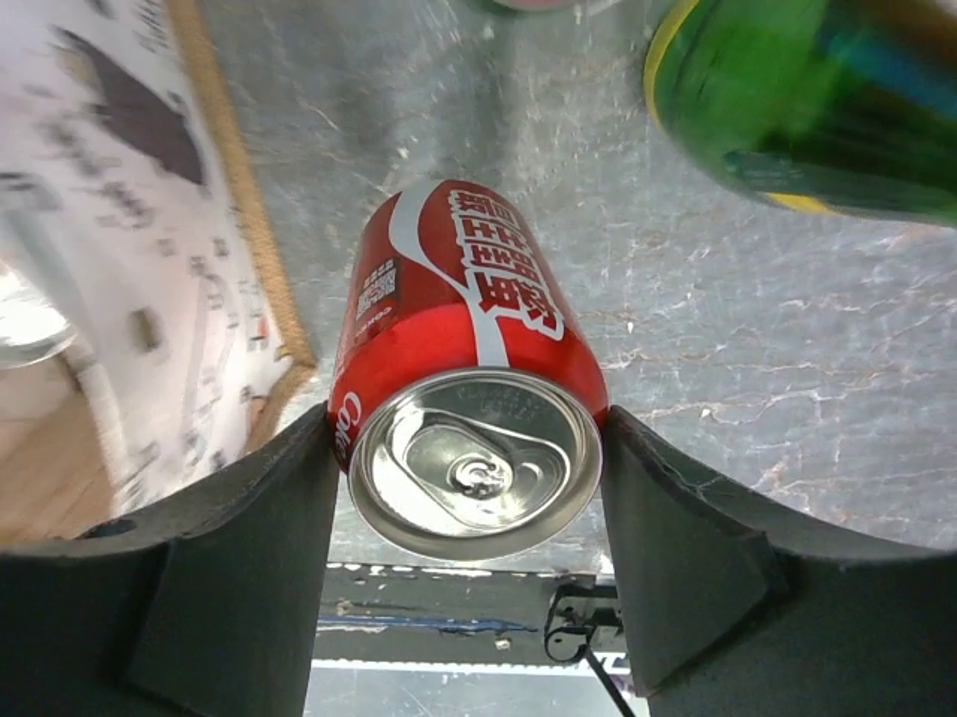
<question>Is the red cola can located at (470, 399) small enough across to fit a 8 cm opening? (Y/N)</question>
<answer>Y</answer>
